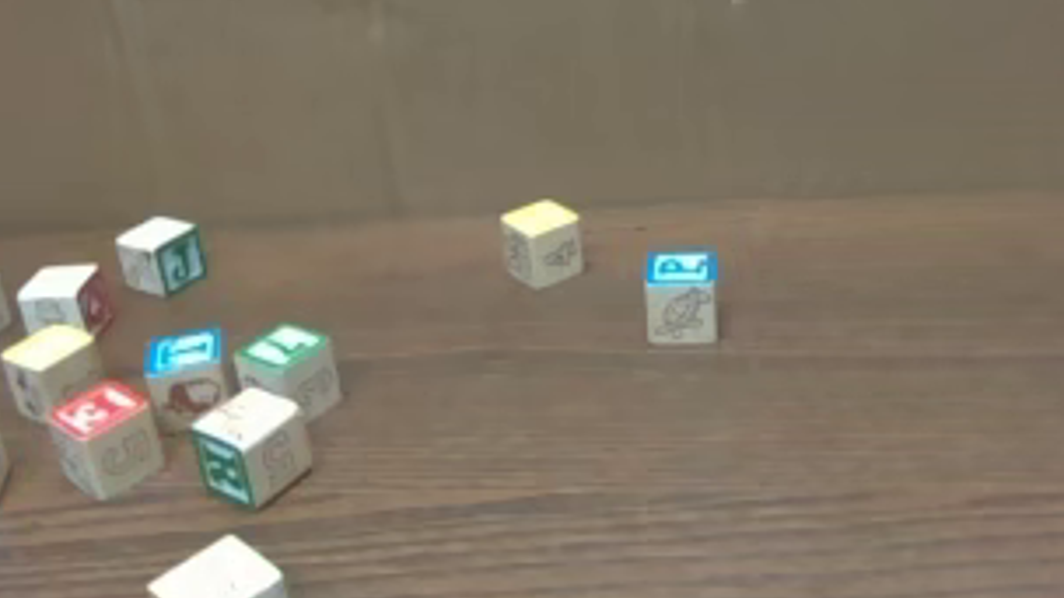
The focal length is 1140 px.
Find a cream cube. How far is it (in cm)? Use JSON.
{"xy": [50, 361], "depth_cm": 47.9}
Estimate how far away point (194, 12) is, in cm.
63.0
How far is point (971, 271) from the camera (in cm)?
52.8
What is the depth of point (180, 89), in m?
0.652
